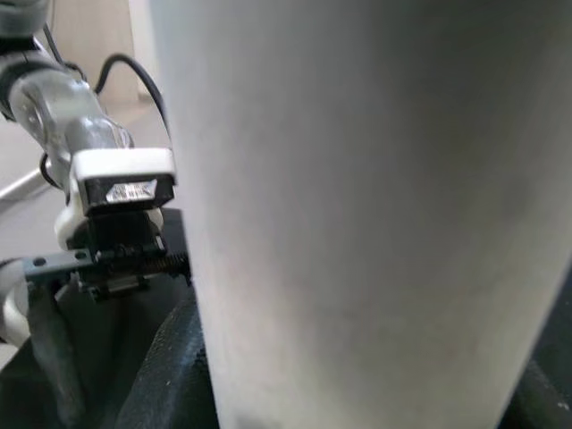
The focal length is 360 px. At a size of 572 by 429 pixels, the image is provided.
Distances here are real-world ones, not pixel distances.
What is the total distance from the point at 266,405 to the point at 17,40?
1.166ft

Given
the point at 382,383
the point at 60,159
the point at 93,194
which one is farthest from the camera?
the point at 60,159

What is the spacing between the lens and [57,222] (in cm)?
22.8

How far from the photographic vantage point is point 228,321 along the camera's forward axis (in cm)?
5.9

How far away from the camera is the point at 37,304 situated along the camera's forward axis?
0.653 feet

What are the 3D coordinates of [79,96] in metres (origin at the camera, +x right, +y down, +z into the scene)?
(-0.163, -0.090, 0.287)

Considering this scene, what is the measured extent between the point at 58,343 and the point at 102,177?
96 millimetres

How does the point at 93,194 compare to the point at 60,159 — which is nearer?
the point at 93,194

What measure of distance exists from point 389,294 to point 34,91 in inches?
12.83

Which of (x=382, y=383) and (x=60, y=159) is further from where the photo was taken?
(x=60, y=159)

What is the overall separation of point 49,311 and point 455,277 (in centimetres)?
22.1

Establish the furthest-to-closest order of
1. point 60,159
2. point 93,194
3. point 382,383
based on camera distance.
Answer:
1. point 60,159
2. point 93,194
3. point 382,383

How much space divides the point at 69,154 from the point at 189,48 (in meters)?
0.260

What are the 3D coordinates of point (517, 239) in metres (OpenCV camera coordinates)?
(0.030, 0.004, 0.047)

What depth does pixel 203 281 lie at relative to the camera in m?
0.060

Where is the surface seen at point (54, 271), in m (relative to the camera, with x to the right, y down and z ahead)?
(-0.123, 0.033, 0.193)

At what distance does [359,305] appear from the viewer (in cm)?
5.0

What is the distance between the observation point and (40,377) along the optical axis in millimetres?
185

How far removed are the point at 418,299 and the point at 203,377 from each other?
0.040 m

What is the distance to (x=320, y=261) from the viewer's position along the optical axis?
1.92 inches

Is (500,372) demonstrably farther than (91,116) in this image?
No

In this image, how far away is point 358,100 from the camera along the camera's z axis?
0.132 ft

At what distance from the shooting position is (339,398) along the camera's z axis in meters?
0.058
